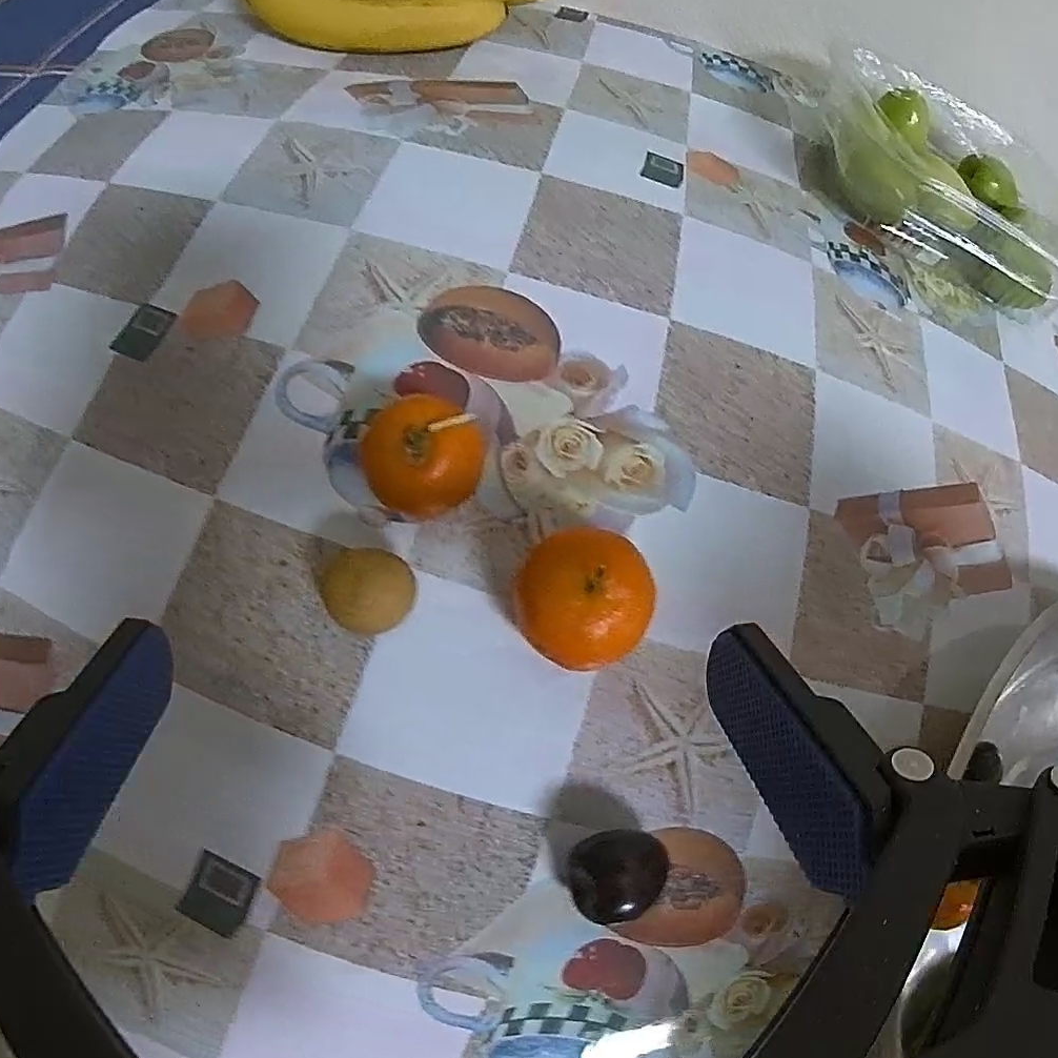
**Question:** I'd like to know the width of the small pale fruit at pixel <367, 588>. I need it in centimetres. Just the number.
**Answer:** 2.7

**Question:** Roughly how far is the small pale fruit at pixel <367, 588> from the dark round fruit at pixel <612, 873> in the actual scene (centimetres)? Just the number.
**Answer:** 10.5

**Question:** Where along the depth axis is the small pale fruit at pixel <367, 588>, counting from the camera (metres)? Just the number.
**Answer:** 0.173

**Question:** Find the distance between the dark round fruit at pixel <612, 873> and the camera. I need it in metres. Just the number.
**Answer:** 0.138

